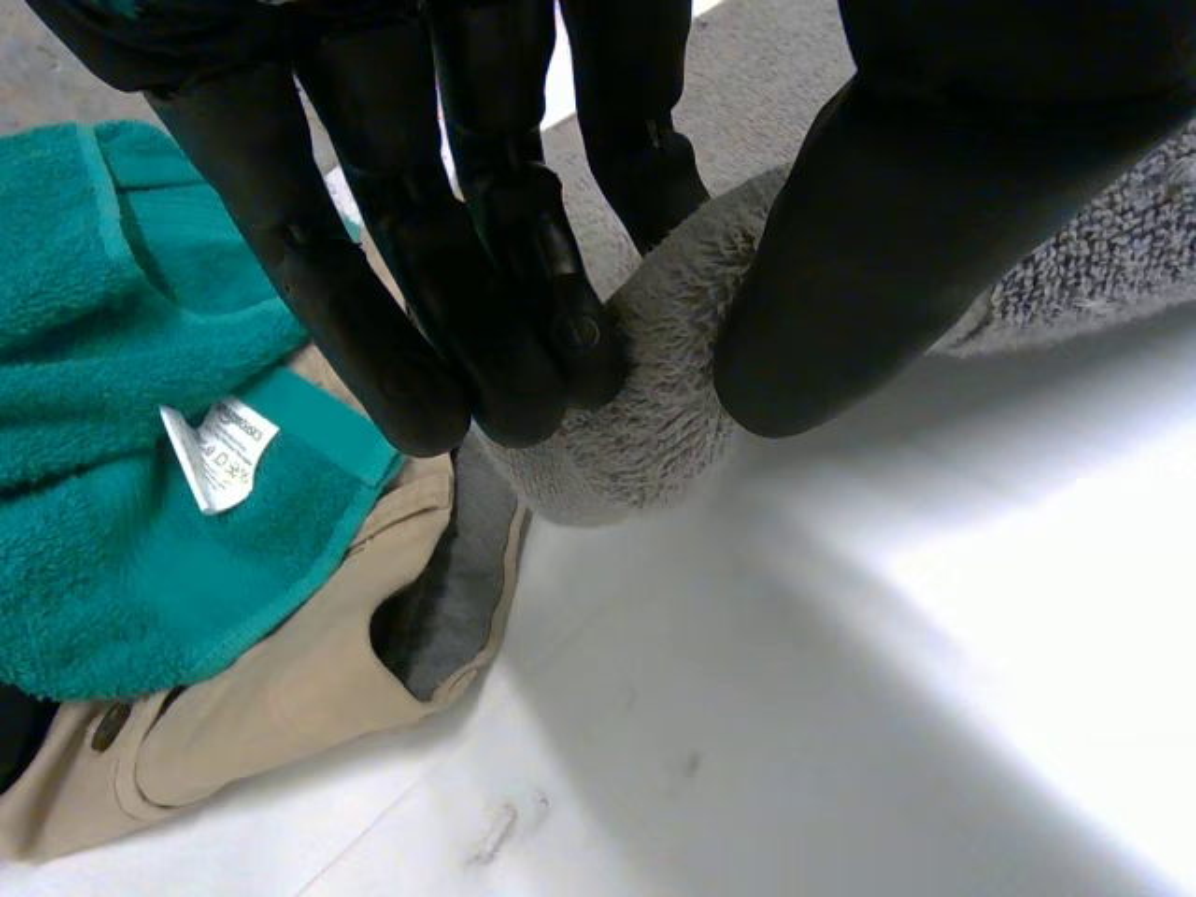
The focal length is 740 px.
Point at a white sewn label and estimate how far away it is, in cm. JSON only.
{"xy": [217, 451], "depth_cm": 27.3}
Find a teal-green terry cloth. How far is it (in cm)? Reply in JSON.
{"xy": [94, 469], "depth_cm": 26.2}
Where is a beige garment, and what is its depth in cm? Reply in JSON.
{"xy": [283, 694], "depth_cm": 19.2}
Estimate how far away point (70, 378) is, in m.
0.252
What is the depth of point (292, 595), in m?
0.254
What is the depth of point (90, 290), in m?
0.267
